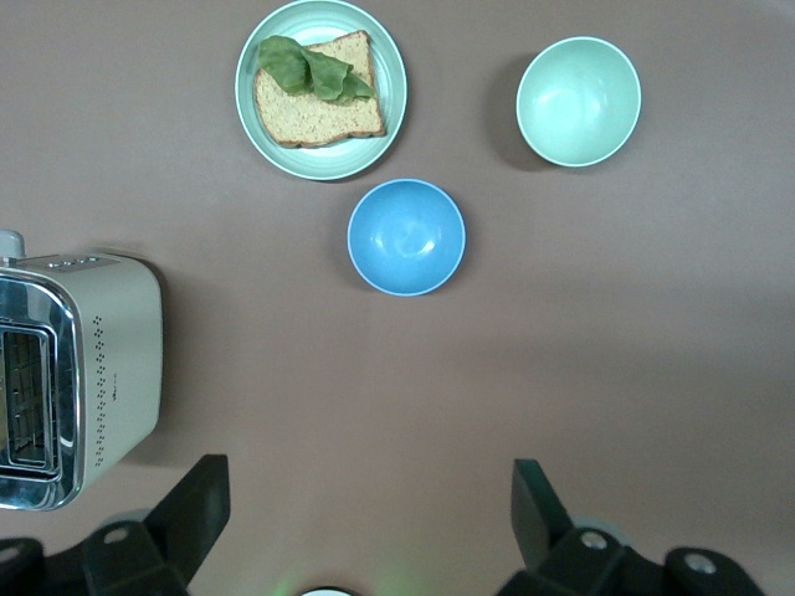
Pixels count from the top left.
I'm curious how wide the blue bowl at (406, 235) is. In inches, please.
5.4 inches or so.
The green bowl at (578, 98) less wide than 9 inches? Reply YES or NO.
YES
what is distance of the plate at (311, 21) to the camera
In inches, please.
21.7 inches or so.
